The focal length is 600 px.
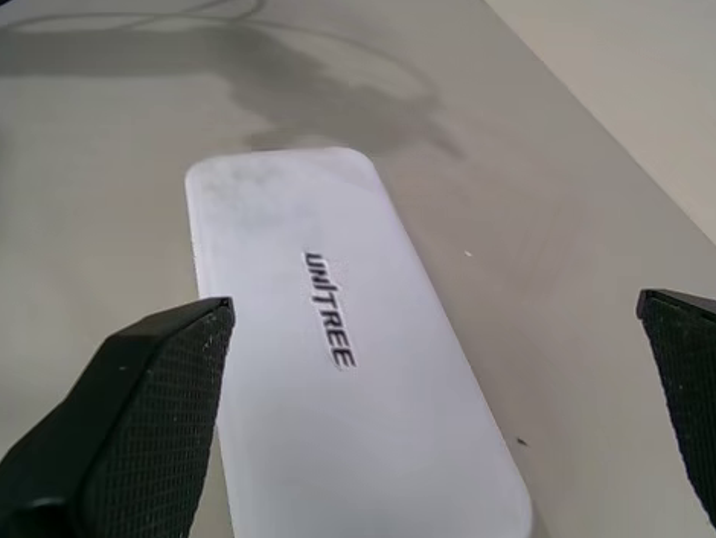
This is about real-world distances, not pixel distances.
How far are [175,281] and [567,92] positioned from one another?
0.33 m

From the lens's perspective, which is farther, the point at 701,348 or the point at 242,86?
the point at 242,86

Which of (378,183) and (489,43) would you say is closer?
(378,183)

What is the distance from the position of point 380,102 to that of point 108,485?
342 mm

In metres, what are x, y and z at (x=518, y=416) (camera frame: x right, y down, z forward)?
(0.058, 0.053, 0.213)

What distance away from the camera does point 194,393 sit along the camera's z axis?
0.08 m

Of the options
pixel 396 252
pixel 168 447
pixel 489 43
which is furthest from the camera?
pixel 489 43

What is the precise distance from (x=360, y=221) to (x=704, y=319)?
6.99 inches

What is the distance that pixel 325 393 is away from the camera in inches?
7.49

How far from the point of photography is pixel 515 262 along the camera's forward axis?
0.28 metres

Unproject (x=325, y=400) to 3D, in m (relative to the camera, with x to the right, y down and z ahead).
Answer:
(-0.010, 0.041, 0.188)

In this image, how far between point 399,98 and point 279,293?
212 mm

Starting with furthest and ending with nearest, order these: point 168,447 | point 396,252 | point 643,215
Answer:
point 643,215, point 396,252, point 168,447

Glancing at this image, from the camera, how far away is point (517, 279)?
276mm

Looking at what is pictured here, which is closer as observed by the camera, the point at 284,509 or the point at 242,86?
the point at 284,509

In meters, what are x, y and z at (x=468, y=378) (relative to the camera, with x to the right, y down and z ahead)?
(0.037, 0.037, 0.202)

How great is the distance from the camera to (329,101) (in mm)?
370

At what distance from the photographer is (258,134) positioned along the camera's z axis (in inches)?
13.14

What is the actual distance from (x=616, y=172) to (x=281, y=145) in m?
0.20

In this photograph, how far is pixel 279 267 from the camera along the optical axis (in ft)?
0.74

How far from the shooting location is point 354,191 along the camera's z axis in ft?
0.87

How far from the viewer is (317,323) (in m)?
0.21

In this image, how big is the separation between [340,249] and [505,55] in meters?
0.30
